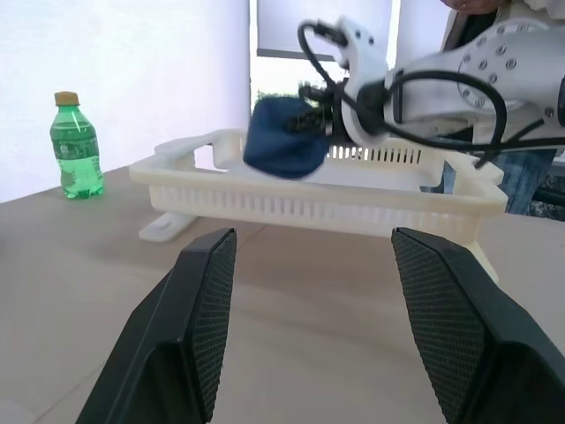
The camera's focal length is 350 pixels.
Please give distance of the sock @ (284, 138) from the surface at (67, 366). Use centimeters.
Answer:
about 25.7 cm
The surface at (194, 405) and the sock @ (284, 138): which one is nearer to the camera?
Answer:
the surface at (194, 405)
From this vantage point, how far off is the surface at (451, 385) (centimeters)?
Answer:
about 6.9 cm
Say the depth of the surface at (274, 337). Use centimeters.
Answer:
about 26.6 cm
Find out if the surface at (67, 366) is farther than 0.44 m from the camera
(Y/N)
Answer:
N
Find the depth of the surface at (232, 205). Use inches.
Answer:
about 12.7 in
